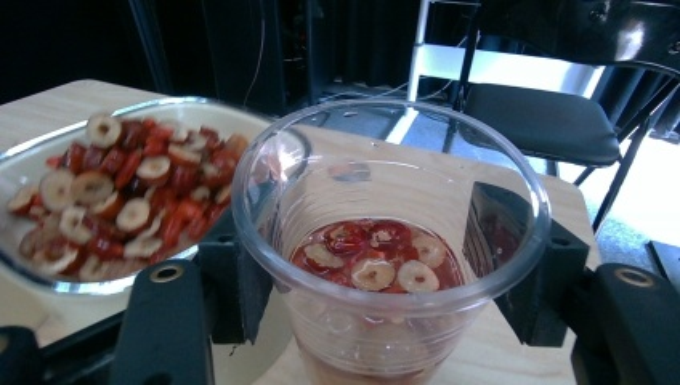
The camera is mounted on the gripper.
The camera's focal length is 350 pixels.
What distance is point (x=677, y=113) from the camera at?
5.1 feet
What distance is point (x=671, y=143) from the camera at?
5.4 feet
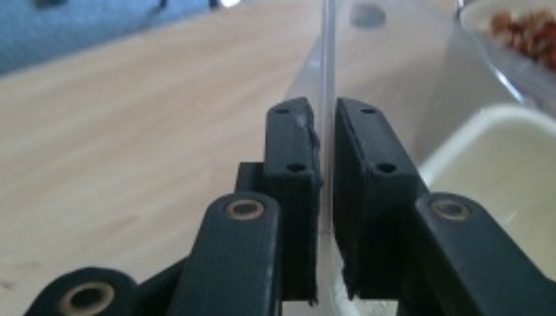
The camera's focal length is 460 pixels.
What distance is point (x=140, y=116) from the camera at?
1.3 feet
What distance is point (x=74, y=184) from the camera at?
1.2 feet
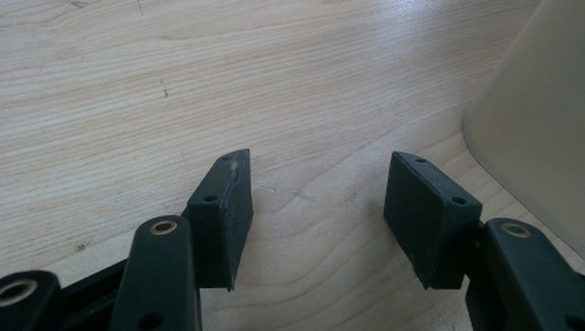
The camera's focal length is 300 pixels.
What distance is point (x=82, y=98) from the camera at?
0.4 feet
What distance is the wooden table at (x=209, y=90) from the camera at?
0.4 feet
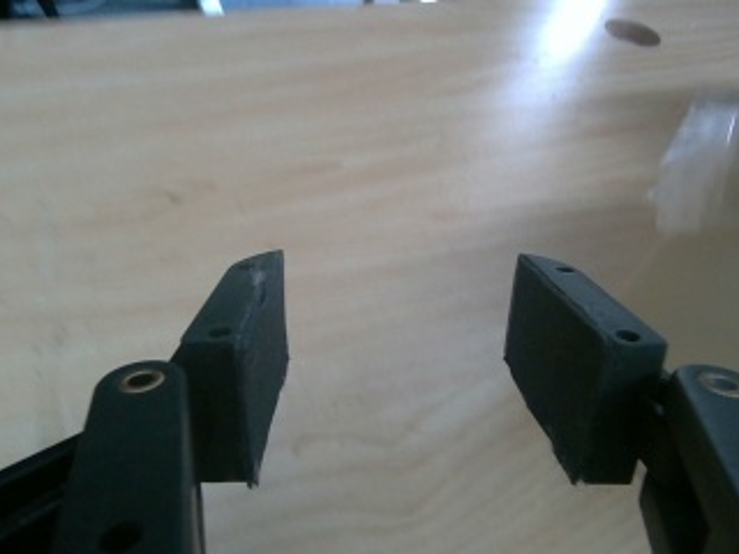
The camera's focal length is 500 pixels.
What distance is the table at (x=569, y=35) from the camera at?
1.4 feet
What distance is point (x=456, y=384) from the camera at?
0.7 feet
